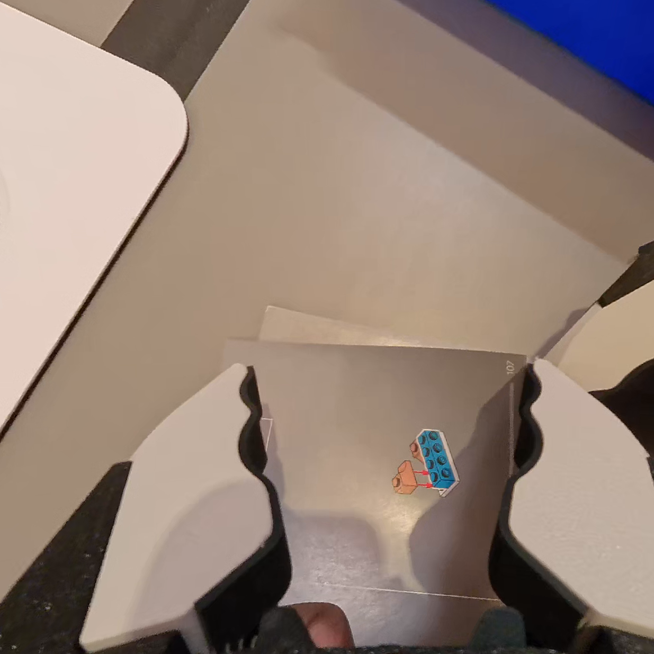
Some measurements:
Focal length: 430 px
### Taking 300 millimetres as the threshold, is the spot at pixel (392, 240) beyond it from the camera? True or false?
false

### quick check: the spot at pixel (638, 26) or the spot at pixel (630, 596) closer to cam?
the spot at pixel (630, 596)

### Tell me the distance from the viewpoint to the spot at pixel (482, 588). Measure in millimetres.
about 136 millimetres

